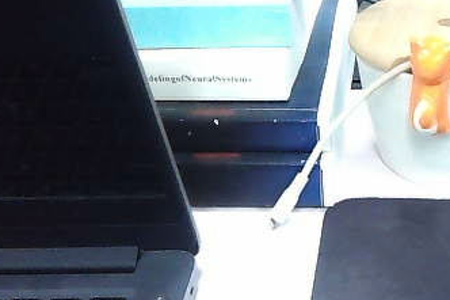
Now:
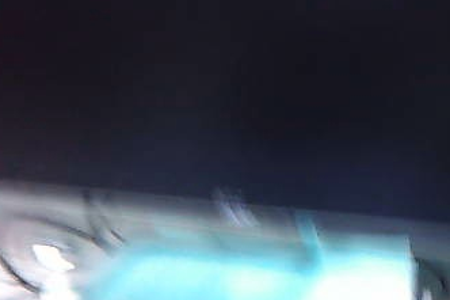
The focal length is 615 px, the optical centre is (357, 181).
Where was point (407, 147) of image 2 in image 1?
out of view
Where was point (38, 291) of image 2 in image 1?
out of view
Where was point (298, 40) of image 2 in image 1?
out of view
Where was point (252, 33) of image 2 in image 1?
out of view
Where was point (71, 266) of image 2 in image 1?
out of view
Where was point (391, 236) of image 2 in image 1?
out of view
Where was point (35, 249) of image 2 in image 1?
out of view
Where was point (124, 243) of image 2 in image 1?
out of view
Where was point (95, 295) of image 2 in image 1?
out of view
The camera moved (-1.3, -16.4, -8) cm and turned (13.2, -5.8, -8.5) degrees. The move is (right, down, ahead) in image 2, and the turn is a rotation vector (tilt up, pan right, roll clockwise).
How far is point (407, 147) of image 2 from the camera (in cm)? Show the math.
Same point in image 1: out of view, so can't triangulate
Depth by eye: about 40.0 cm
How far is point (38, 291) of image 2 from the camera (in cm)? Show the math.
Same point in image 1: out of view, so can't triangulate
Depth by eye: about 66.8 cm
